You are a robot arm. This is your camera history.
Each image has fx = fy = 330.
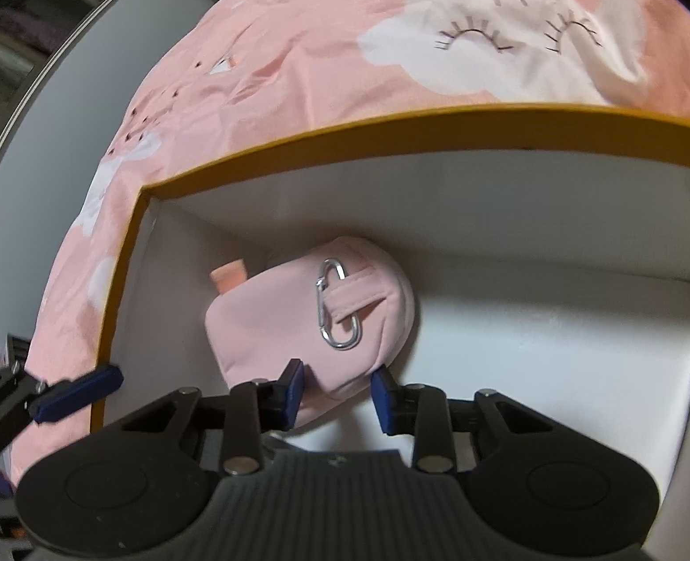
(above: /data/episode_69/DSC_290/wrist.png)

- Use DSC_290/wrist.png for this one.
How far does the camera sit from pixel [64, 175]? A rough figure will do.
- 91 cm.
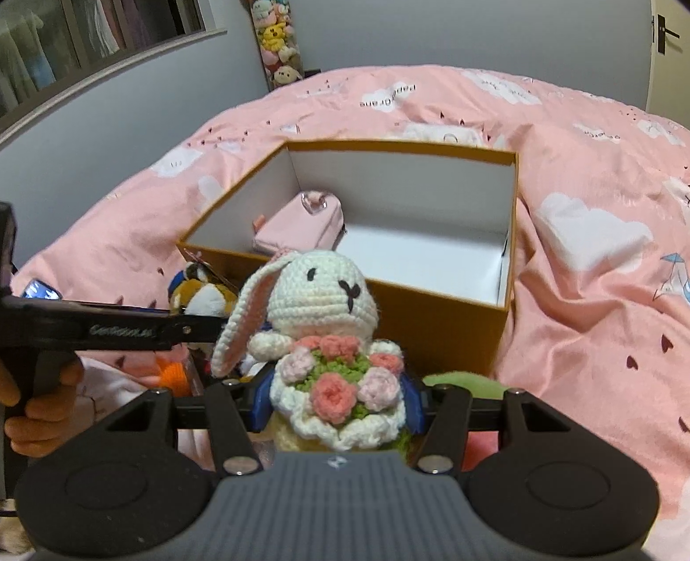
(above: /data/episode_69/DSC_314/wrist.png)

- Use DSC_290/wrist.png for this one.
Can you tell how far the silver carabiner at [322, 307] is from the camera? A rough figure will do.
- 14 cm.
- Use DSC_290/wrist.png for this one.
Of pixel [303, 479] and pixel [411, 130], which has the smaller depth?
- Pixel [303, 479].
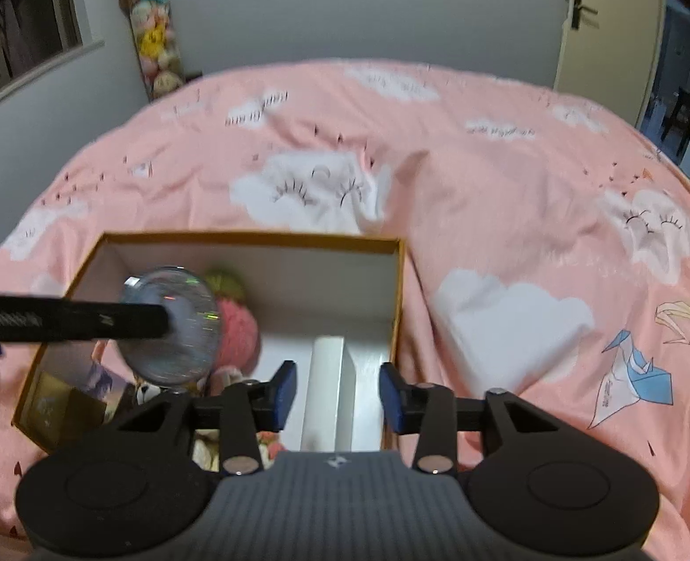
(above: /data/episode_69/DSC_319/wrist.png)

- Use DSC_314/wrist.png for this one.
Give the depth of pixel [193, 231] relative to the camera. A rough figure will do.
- 31 cm.
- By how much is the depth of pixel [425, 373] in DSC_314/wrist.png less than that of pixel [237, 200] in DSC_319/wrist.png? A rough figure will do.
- 16 cm.
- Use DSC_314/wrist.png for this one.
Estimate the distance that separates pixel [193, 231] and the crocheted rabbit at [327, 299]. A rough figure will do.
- 24 cm.
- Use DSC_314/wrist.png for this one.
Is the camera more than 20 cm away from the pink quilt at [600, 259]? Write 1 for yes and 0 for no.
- 1
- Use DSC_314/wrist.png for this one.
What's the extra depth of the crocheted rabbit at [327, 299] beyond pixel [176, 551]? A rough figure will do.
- 11 cm.
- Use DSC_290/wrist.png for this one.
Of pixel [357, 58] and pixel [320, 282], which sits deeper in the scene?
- Pixel [357, 58].
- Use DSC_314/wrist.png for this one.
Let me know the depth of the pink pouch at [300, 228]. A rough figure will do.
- 40 cm.
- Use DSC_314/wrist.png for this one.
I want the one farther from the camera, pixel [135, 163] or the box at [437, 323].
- Pixel [135, 163].
